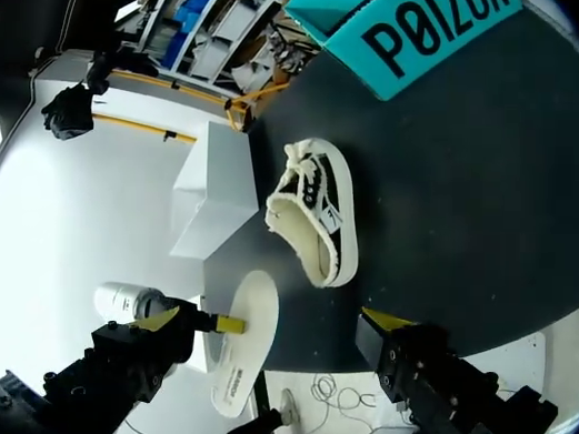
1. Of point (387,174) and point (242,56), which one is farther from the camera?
point (242,56)
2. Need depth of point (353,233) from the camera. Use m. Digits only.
0.347
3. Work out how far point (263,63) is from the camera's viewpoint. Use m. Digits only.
1.977
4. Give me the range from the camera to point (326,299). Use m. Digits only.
0.369
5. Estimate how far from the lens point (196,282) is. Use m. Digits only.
1.584
